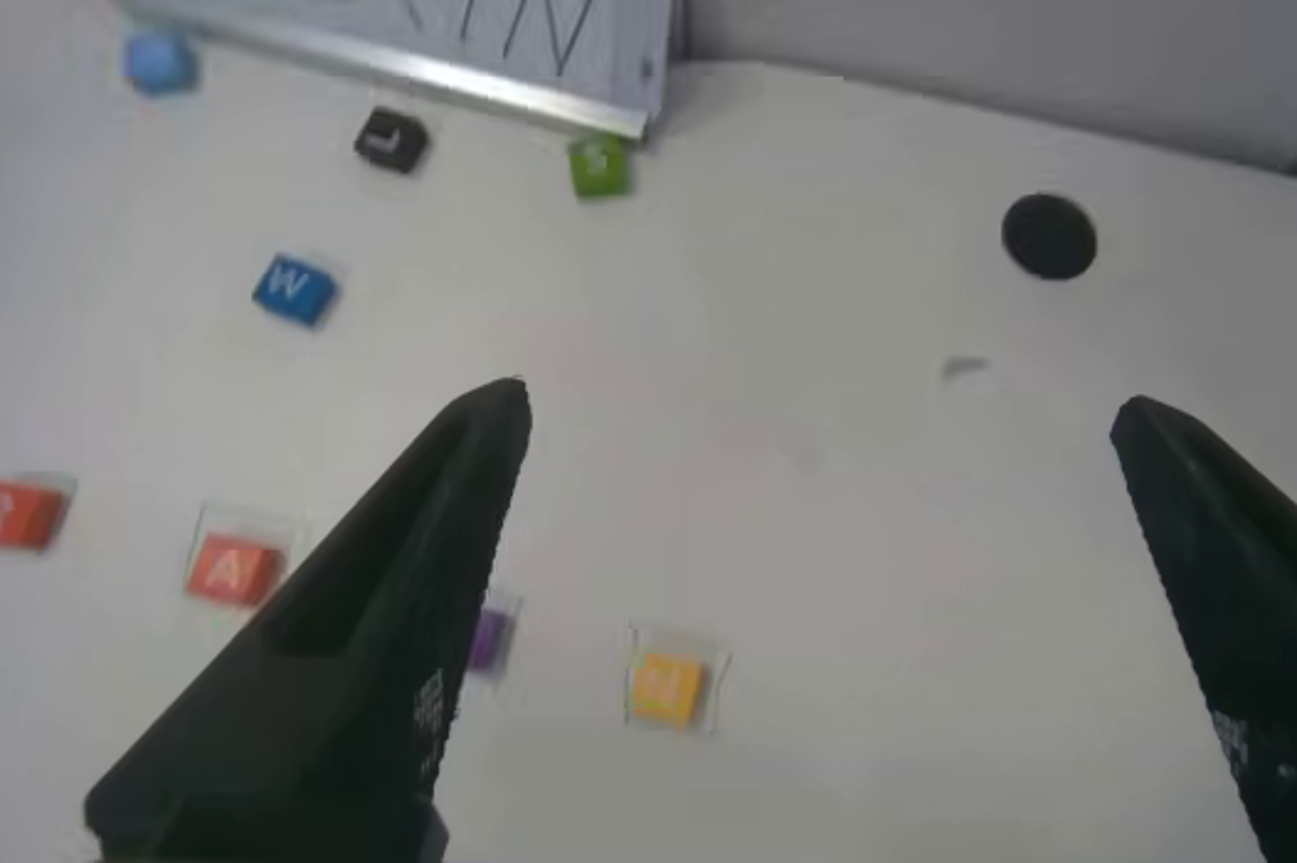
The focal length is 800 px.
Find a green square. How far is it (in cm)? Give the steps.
Position in the image: (597, 156)
Opposite edges: (595, 135), (603, 197)
Size in the image = sqrt((603 - 595)^2 + (197 - 135)^2) = 63 px
Physical size ≈ 3.5 cm
Distance = focal length * physical size / size in the image = 800 * 3.5 / 63 = 44.4 cm
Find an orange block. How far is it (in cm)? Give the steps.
Position in the image: (16, 506)
Opposite edges: (14, 547), (21, 483)
Size in the image = sqrt((21 - 14)^2 + (547 - 483)^2) = 64 px
Physical size ≈ 3.1 cm
Distance = focal length * physical size / size in the image = 800 * 3.1 / 64 = 38.8 cm
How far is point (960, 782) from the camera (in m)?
0.399
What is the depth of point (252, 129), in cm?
47.1
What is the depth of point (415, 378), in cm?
43.6
